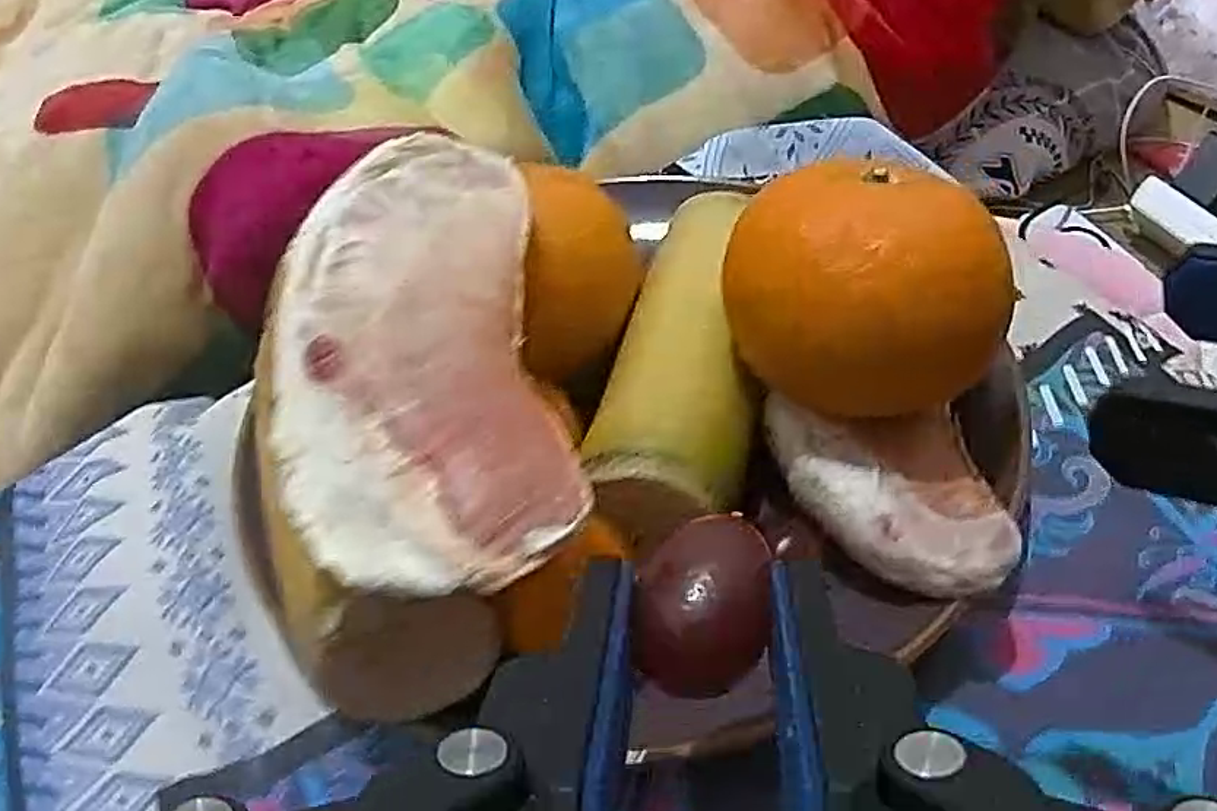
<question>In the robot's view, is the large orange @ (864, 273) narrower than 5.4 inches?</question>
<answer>yep</answer>
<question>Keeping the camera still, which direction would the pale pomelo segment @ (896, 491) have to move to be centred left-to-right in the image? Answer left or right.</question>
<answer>left</answer>
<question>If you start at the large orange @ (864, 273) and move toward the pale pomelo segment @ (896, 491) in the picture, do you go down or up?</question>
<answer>down</answer>
